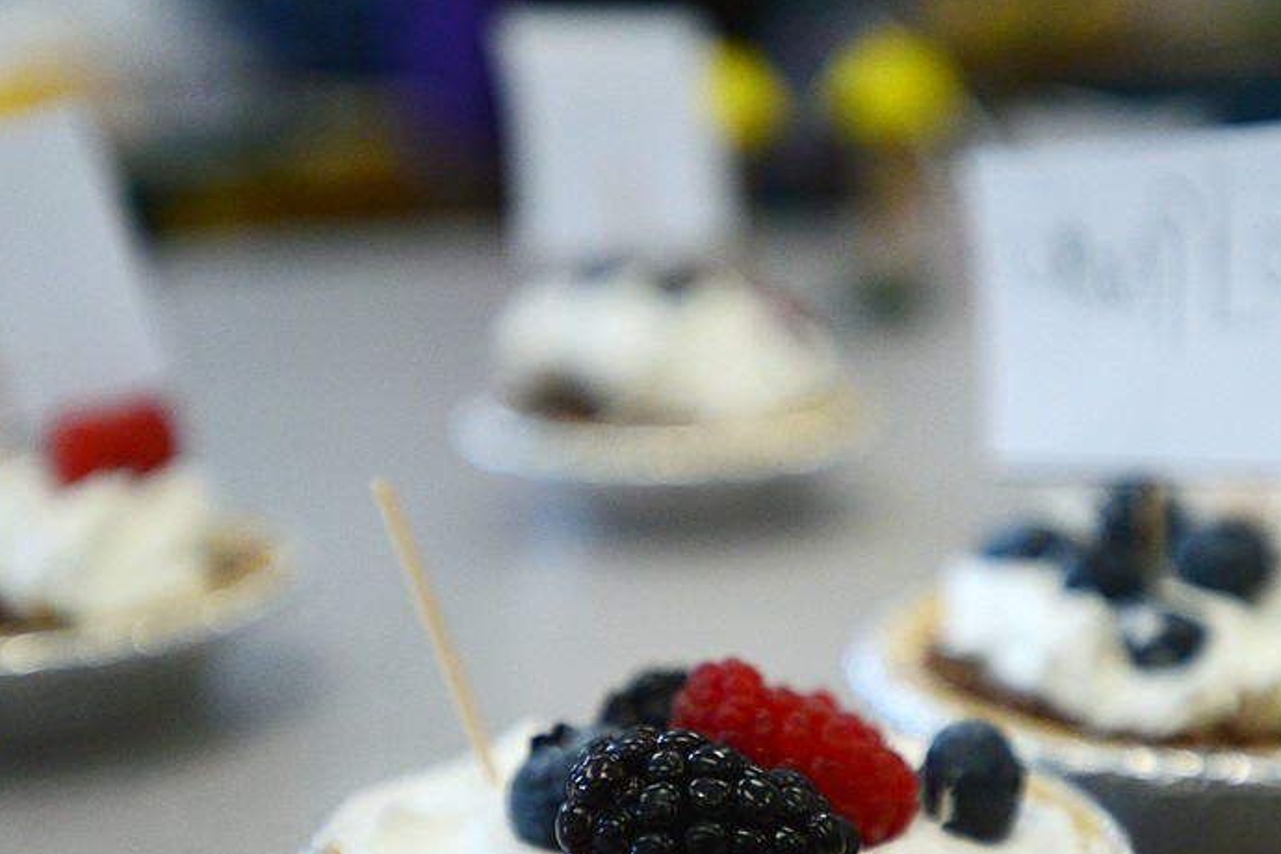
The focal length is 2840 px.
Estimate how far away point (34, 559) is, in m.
0.375
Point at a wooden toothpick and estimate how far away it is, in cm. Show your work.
Location: (433, 619)
Endpoints: (377, 476), (496, 784)
Size in the image = sqrt((496 - 377)^2 + (784 - 476)^2) = 330 px
Actual size ≈ 3.5 cm
Distance from the camera = focal length * actual size / size in the image = 2840 * 3.5 / 330 = 30.1 cm
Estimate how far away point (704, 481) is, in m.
0.467
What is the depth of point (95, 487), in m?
0.393
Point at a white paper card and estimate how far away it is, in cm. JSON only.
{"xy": [1159, 303], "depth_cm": 35.4}
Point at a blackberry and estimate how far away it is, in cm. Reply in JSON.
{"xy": [695, 845], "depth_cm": 26.7}
